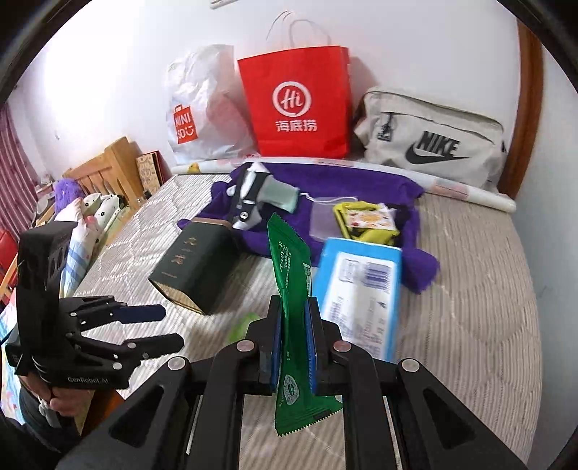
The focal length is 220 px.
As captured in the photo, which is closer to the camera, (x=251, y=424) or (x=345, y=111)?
(x=251, y=424)

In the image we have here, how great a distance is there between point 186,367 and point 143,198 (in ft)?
3.108

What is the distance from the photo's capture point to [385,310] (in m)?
0.188

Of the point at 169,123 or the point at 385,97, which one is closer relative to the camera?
the point at 385,97

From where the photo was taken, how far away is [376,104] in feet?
1.227

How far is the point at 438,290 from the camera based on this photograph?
0.251 meters

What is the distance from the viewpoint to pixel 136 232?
1.412 ft

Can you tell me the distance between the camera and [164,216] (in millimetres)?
448

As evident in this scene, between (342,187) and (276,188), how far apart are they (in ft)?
0.404

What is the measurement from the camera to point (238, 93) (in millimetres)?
458

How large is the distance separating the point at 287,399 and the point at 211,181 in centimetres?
52.8

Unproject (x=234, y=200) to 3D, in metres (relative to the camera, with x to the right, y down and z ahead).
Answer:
(-0.101, -0.079, 0.367)

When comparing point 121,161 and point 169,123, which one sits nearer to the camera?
point 169,123

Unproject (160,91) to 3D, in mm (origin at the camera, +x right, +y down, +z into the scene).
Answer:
(-480, -556, 549)

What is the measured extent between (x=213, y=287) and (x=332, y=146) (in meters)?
0.389

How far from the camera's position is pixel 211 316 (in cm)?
27.2

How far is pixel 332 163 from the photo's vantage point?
1.380 feet

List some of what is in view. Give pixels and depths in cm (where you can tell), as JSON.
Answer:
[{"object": "flat green foil sachet", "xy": [289, 260], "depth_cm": 12.7}, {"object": "striped quilted bed", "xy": [488, 289]}]
